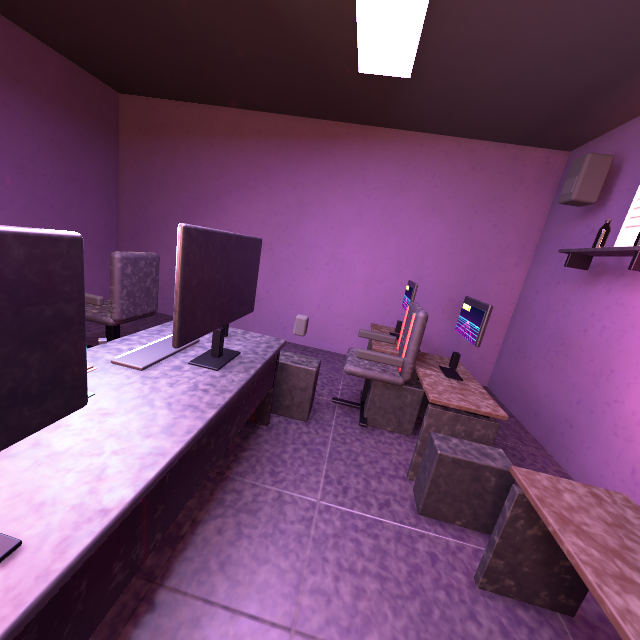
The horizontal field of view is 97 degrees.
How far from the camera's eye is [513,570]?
1310 mm

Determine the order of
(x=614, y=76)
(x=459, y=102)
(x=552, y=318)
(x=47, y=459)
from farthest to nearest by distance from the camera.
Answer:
1. (x=552, y=318)
2. (x=459, y=102)
3. (x=614, y=76)
4. (x=47, y=459)

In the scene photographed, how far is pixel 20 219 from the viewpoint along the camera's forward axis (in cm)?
309.1

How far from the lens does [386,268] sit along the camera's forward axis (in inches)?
150.53

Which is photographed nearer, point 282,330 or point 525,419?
point 525,419

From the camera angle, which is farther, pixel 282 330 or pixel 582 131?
pixel 282 330

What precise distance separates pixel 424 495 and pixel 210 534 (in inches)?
46.99

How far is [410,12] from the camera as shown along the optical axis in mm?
1804

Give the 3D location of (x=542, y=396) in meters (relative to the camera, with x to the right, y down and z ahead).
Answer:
(2.248, 0.773, 2.843)

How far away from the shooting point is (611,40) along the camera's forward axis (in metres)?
1.760

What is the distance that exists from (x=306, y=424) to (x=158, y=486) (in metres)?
1.583

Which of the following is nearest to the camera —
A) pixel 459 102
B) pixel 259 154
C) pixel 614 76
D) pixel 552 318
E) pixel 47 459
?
pixel 47 459

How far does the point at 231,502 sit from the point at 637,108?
4.231 metres

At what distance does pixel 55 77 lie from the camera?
3.134 m

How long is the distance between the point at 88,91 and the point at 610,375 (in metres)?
6.215

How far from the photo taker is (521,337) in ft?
11.142

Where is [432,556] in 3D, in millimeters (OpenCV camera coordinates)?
(590, 1241, 1476)

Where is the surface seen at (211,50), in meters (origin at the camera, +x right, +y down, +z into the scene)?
(-0.996, -2.474, 2.583)

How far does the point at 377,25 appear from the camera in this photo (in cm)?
195.1

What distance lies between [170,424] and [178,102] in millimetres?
4523

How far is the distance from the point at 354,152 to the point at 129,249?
3.638 metres

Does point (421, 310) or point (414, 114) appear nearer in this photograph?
point (421, 310)

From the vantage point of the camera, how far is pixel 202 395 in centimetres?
122.3
